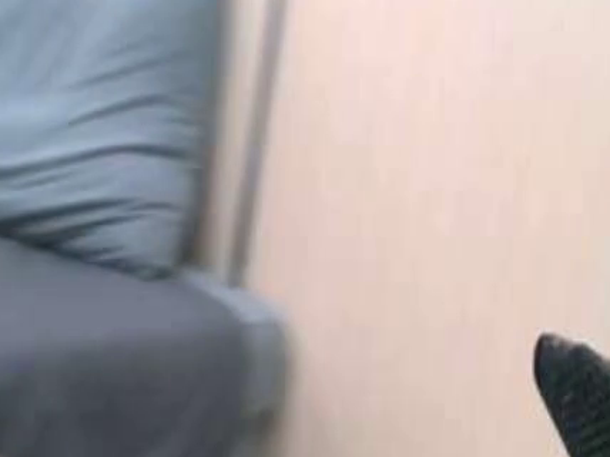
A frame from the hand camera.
| camera depth of the spot at pixel (80, 16) | 1093 mm |
| the spot at pixel (429, 439) distance from the spot at pixel (80, 16) | 707 mm |
| the spot at pixel (261, 261) depth from viewpoint | 1063 mm |
| the spot at pixel (26, 360) vs the spot at pixel (476, 417) closest | The spot at pixel (26, 360) |
| est. distance the spot at pixel (355, 264) to the spot at pixel (315, 30) | 244 mm |
| real distance the spot at pixel (261, 261) to the spot at pixel (26, 360) | 467 mm |
| range to the spot at pixel (315, 30) | 993 mm |
